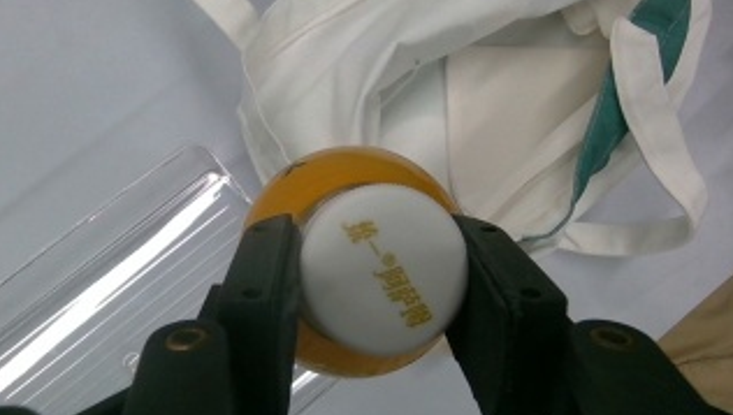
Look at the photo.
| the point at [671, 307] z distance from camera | 15.8in |
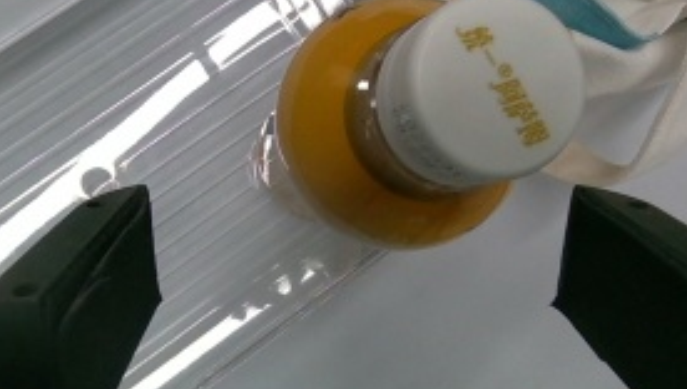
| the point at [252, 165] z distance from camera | 9.5in |
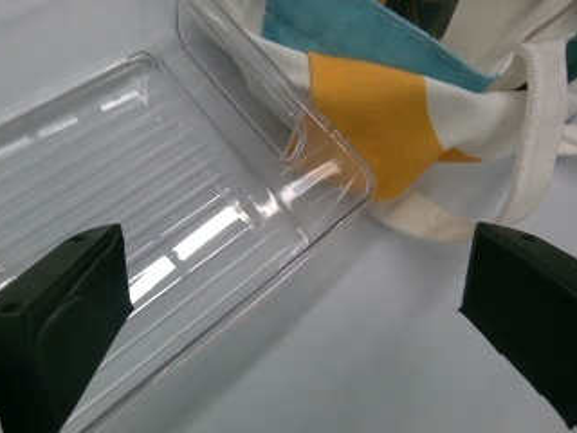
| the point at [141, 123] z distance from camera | 8.0in |
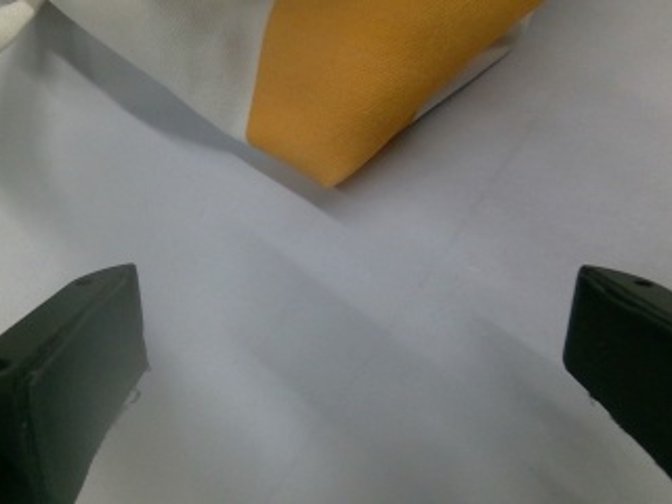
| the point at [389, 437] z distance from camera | 4.6in |
